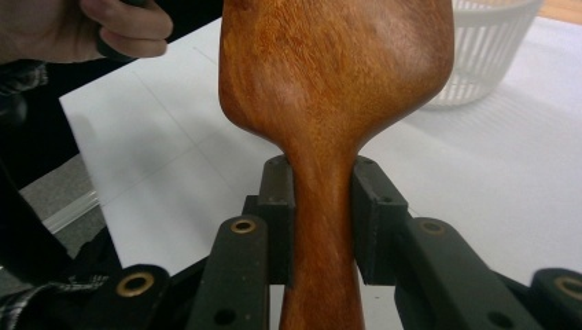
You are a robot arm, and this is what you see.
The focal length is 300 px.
In the depth comparison of point <437, 228> and point <209, 219>, the closer one is point <437, 228>.
From where the picture was taken, point <45, 15> is about 189 mm away.
The narrow handle seen at <323, 234> has a depth from the camera of 82 mm.
